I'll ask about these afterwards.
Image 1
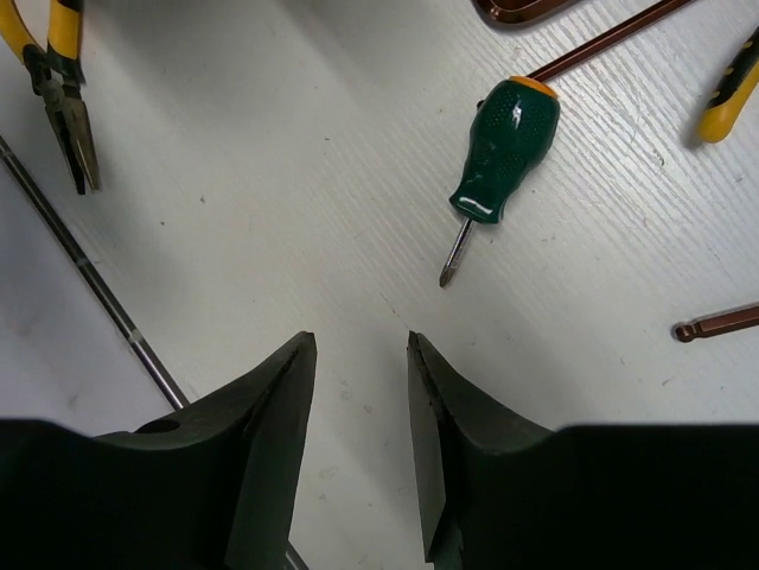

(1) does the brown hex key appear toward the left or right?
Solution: Right.
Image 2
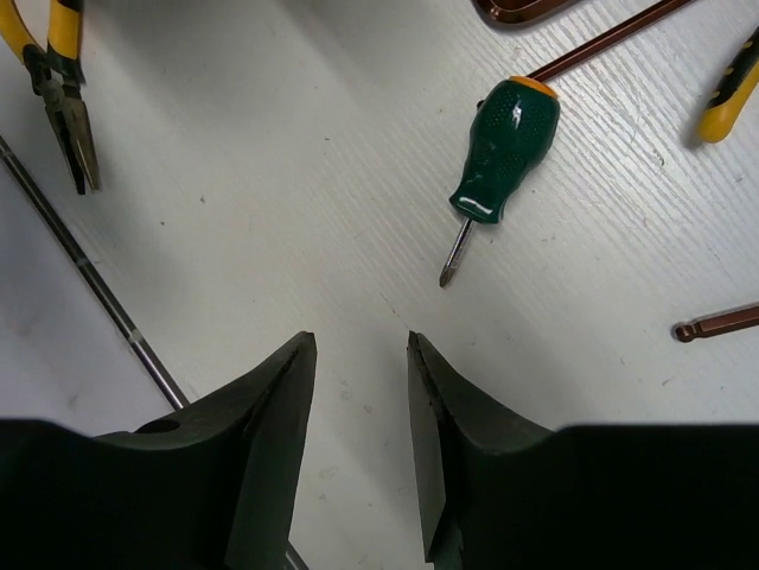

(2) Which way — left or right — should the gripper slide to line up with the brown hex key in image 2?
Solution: Right.
